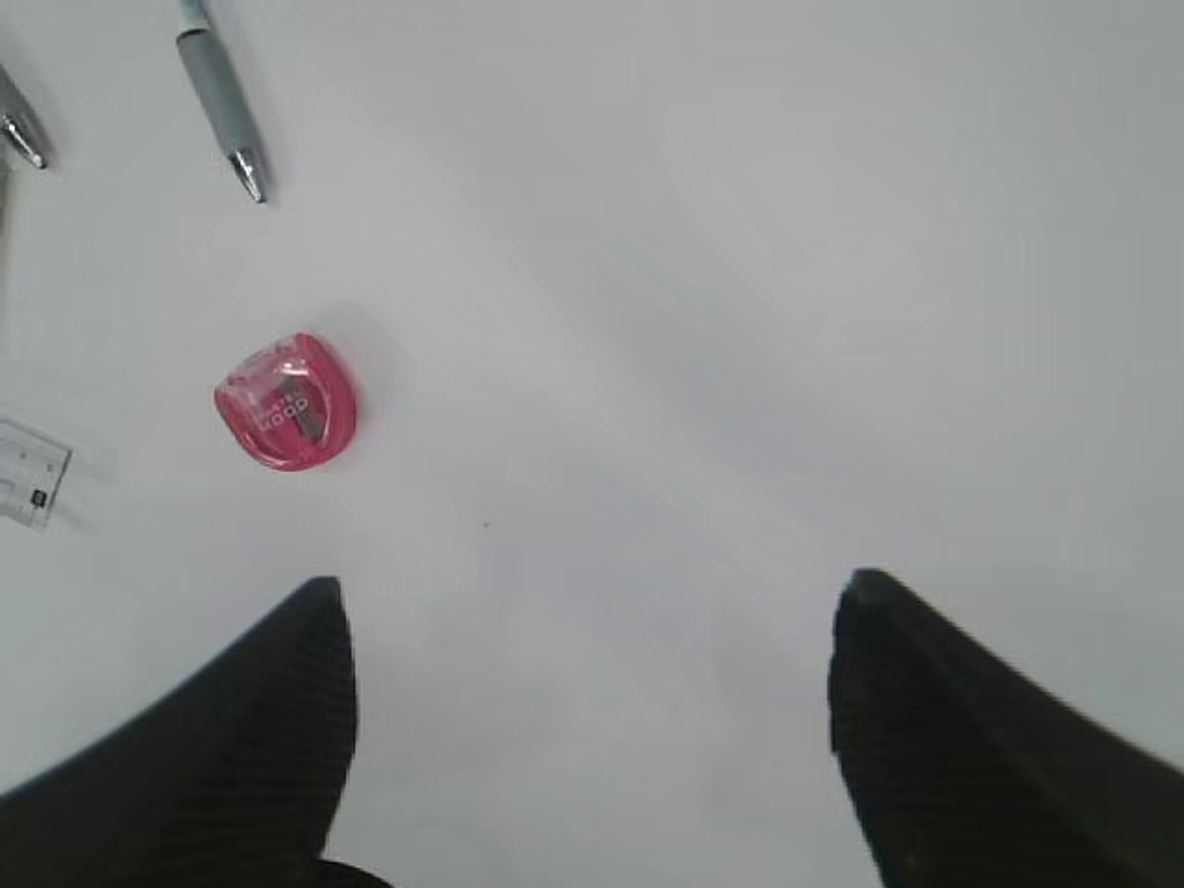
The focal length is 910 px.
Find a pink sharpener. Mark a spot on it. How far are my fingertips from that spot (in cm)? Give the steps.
Where the fingertips would meet: pixel (587, 600), depth ≈ 12.1 cm
Pink sharpener: pixel (289, 402), depth ≈ 28.7 cm
Ahead = object depth - fingertip depth = 28.7 - 12.1 = 16.6 cm
Right of the fingertips ≈ -9.6 cm
Down from the fingertips ≈ -2.8 cm
Total distance = √(ahead² + right² + down²) = √(16.6² + (-9.6)² + (-2.8)²) = 19.4 cm
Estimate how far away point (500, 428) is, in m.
0.301
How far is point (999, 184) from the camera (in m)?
0.287
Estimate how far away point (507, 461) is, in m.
0.302
